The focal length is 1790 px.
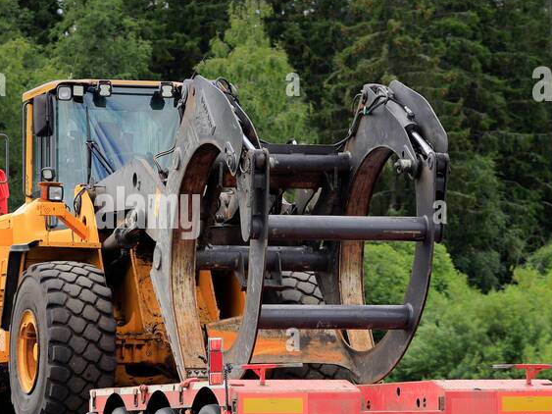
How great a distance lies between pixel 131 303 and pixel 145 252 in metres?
0.61

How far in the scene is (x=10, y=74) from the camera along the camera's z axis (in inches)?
2431

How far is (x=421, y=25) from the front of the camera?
76014 mm

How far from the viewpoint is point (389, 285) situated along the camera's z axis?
49939 mm

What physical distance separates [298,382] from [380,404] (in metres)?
0.69

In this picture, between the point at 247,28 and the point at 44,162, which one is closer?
the point at 44,162

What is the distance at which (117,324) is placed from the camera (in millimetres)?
17516

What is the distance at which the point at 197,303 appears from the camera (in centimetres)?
1616

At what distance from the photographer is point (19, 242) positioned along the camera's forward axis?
18.6 m

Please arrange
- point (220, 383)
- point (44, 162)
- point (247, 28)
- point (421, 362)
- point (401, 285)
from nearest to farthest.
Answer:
point (220, 383) < point (44, 162) < point (421, 362) < point (401, 285) < point (247, 28)

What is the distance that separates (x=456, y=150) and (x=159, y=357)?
56.9 m

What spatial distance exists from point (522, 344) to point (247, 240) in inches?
1159

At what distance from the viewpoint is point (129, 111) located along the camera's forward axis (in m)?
19.1

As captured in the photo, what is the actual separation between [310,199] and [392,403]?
2.97 meters

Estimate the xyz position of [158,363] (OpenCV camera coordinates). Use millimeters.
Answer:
(-1156, 1540, 17534)

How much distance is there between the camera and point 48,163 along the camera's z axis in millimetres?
18974

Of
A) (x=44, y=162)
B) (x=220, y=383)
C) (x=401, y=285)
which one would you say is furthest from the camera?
(x=401, y=285)

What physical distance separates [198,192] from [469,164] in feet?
189

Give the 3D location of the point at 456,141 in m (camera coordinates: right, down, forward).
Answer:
(7.29, -2.64, 73.26)

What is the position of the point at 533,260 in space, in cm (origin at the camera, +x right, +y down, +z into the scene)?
(1008, 210, 7088)

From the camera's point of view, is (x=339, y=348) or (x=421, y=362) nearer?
(x=339, y=348)

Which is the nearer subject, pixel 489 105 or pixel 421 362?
pixel 421 362

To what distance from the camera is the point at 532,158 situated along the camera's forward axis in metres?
80.6
